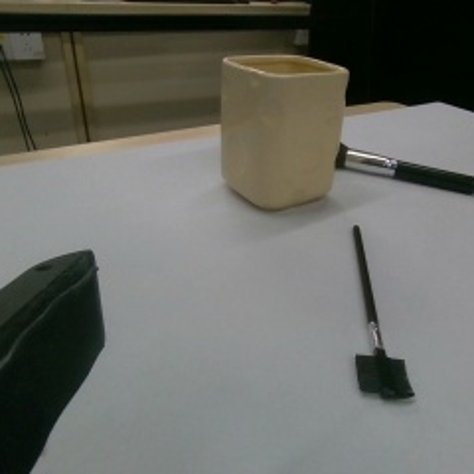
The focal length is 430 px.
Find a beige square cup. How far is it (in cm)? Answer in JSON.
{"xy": [285, 89], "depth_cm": 29.7}
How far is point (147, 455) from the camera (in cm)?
17.1
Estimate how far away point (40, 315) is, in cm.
6.9
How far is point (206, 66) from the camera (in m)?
1.62
